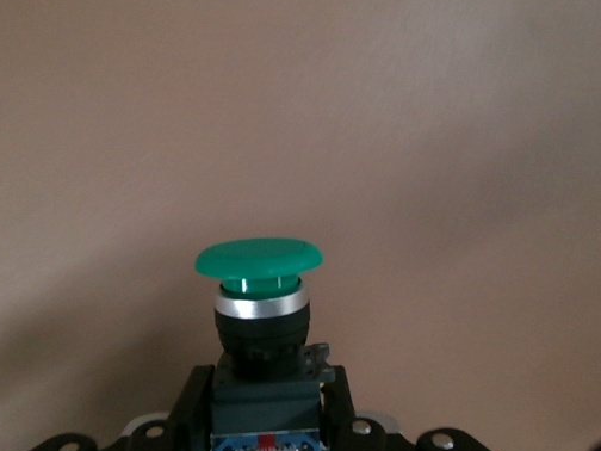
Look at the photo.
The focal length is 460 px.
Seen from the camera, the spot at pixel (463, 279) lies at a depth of 13.0 in.
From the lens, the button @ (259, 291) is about 5.1 in away.
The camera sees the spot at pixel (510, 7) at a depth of 12.1 in.
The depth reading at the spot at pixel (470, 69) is 12.3 in.
